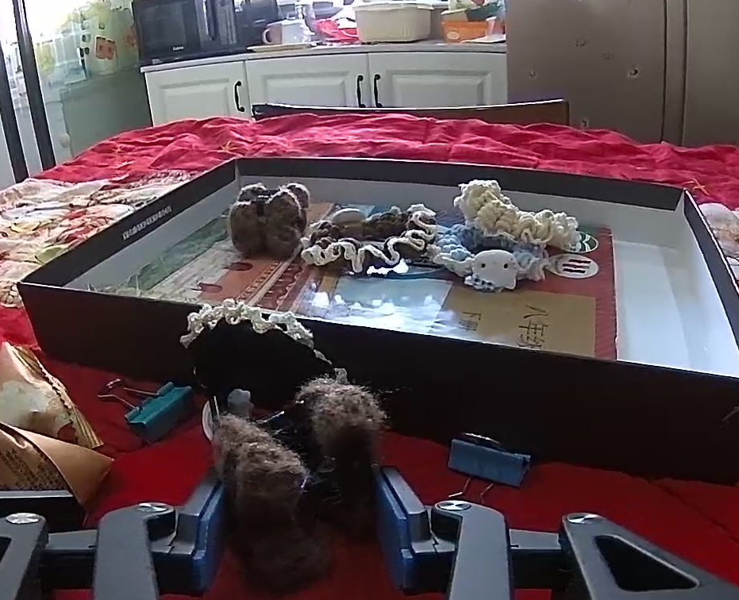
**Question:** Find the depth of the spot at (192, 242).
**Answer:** About 14.3 in.

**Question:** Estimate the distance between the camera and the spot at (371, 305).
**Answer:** About 11.0 in.

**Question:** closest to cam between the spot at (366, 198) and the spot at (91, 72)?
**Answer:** The spot at (366, 198).

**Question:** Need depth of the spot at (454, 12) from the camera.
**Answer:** About 70.9 in.

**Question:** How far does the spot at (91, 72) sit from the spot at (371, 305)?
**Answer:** About 82.5 in.

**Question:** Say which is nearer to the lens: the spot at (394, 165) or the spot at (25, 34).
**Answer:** The spot at (394, 165).

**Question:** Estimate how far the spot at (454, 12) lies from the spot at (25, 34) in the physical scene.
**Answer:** About 55.7 in.

